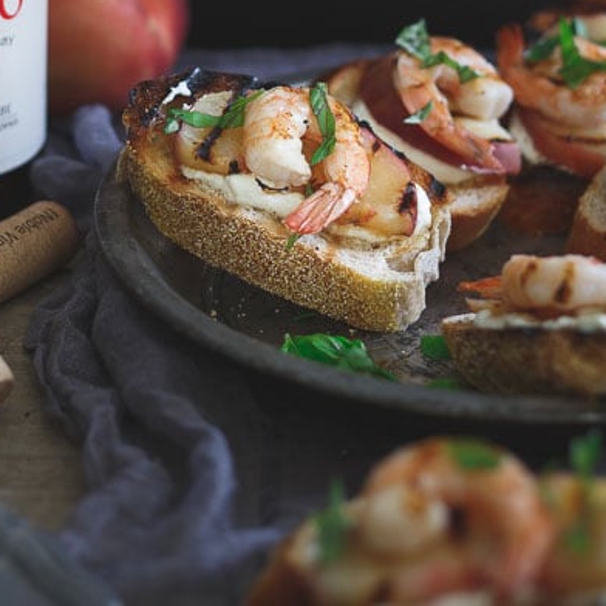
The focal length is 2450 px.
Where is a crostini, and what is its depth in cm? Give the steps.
Pixel: (285, 194)
Opposite edges: (127, 107), (436, 277)
Size in pixels = √((436 - 127)² + (277 - 107)²) = 353 px
Actual size ≈ 9.4 cm
Depth = focal length × actual size / size in pixels = 2450 × 9.4 / 353 = 65.2 cm
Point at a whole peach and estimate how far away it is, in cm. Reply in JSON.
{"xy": [108, 3], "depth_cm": 78.3}
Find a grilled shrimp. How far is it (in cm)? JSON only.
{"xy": [549, 285], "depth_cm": 59.1}
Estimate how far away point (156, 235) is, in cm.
67.2
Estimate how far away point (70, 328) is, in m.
0.652
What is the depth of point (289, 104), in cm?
65.9
